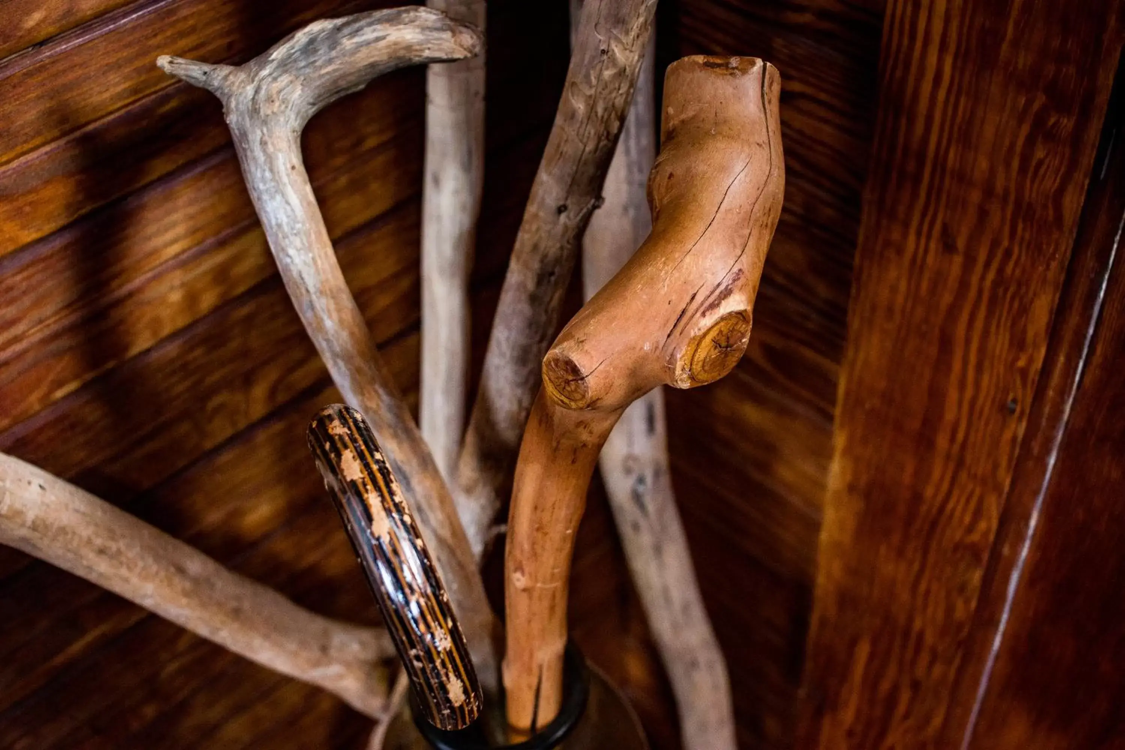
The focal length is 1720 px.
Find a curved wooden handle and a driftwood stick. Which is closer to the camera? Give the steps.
Curved wooden handle: at (644, 338), depth ≈ 80.1 cm
Driftwood stick: at (309, 249), depth ≈ 92.2 cm
Compare the depths: 80.1 < 92.2
Answer: curved wooden handle
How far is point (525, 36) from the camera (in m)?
1.128
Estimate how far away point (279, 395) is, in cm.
114.7
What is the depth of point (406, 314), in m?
1.189
